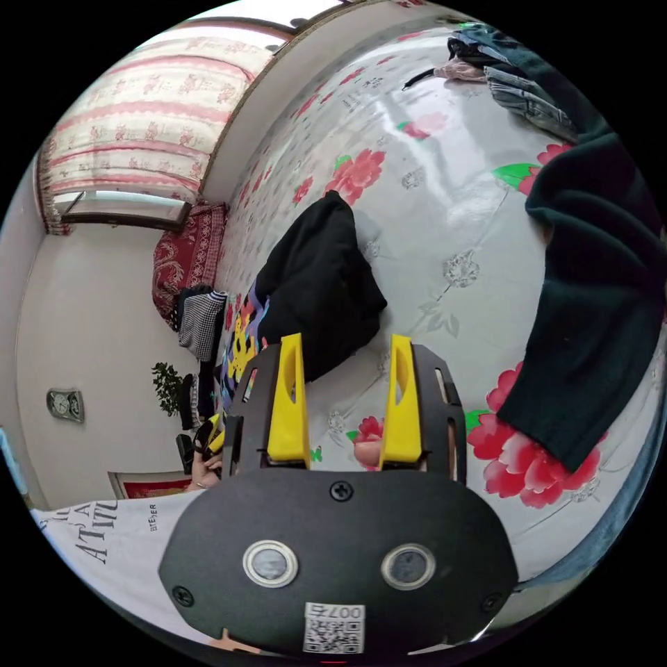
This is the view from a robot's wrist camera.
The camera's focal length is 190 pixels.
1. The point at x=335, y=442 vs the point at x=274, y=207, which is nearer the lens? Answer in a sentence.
For the point at x=335, y=442 versus the point at x=274, y=207, closer to the camera is the point at x=335, y=442.
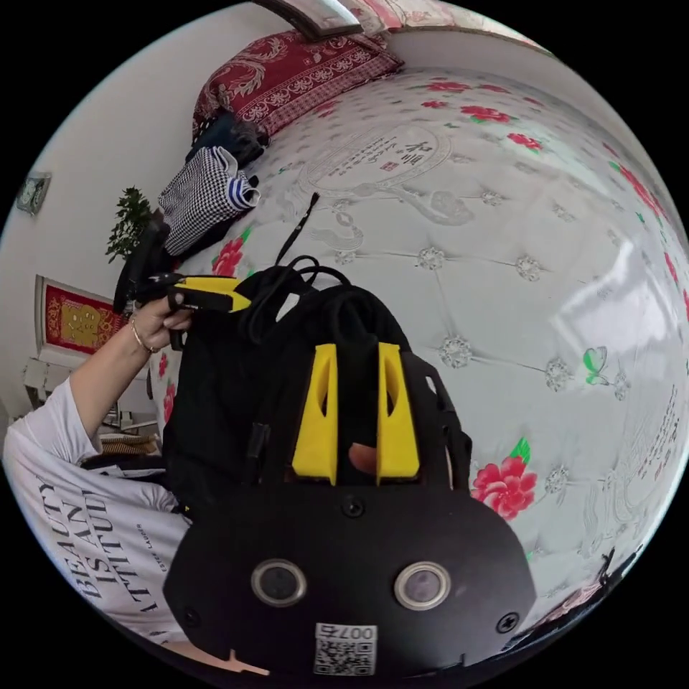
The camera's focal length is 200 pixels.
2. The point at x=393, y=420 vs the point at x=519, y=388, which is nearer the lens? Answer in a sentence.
For the point at x=393, y=420 versus the point at x=519, y=388, closer to the camera is the point at x=393, y=420.
